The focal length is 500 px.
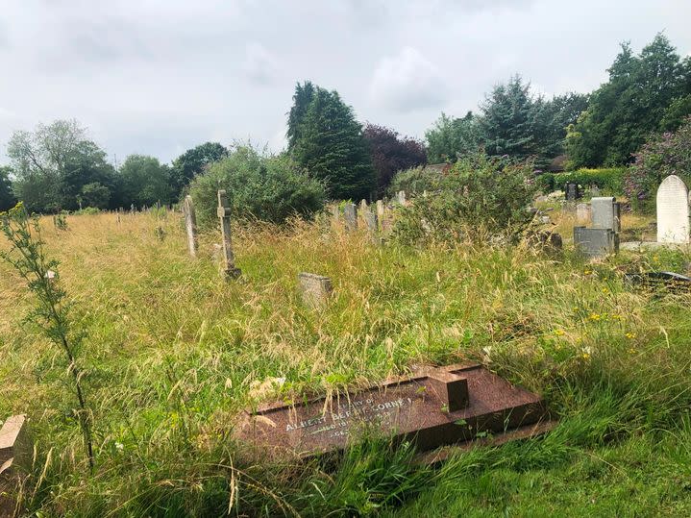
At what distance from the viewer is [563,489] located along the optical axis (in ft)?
9.08

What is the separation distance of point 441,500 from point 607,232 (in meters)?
6.57

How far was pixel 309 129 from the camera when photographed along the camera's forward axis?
39.6 metres

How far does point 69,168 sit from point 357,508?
52.3 meters

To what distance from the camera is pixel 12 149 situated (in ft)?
151

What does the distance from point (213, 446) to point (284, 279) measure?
12.5ft

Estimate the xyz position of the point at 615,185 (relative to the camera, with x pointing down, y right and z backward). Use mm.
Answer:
(-3547, 12930, -23984)

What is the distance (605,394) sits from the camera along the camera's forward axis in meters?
3.47

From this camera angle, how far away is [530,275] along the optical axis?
5.47 m

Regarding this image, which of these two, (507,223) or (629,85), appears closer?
(507,223)

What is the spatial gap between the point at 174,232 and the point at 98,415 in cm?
1277

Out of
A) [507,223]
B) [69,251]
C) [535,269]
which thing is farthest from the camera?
[69,251]

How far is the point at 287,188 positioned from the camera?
42.2ft

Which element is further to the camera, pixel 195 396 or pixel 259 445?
pixel 195 396

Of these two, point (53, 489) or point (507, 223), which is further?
point (507, 223)

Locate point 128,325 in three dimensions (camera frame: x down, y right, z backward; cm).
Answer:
(69, -225, -516)

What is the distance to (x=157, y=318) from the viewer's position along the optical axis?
16.2 feet

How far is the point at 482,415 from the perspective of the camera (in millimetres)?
3204

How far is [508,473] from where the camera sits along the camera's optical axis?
2888 millimetres

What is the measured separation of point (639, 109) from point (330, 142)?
78.7 ft

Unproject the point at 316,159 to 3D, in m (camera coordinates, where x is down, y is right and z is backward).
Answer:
(-7.85, -2.26, -39.18)

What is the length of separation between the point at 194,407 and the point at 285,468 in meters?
0.92

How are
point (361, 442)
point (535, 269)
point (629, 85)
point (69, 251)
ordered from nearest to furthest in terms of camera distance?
point (361, 442), point (535, 269), point (69, 251), point (629, 85)
